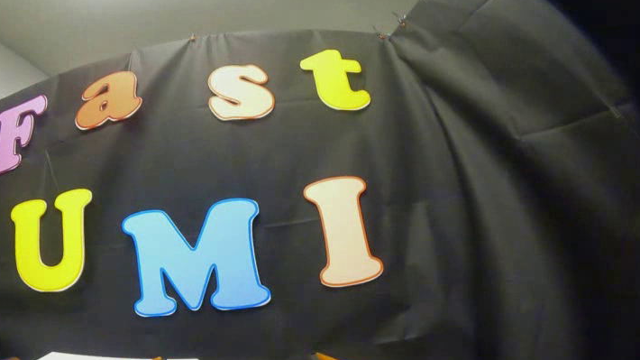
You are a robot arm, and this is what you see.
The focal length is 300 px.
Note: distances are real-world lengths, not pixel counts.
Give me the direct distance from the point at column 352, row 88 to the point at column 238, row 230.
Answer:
approximately 0.606 m
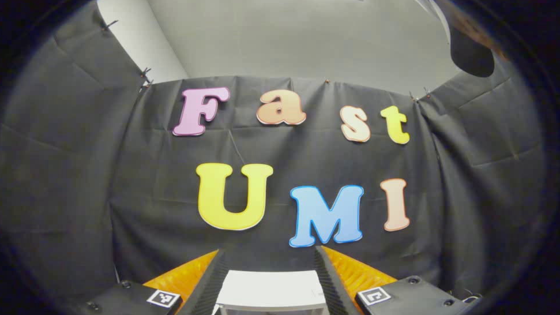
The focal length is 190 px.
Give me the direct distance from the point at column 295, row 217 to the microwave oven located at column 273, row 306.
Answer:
approximately 0.455 m
